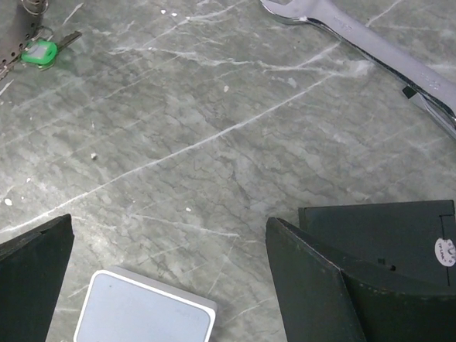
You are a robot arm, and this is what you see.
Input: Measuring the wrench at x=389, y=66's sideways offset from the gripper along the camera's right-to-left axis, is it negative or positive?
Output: negative
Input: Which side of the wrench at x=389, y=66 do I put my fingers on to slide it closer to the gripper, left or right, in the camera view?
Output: right
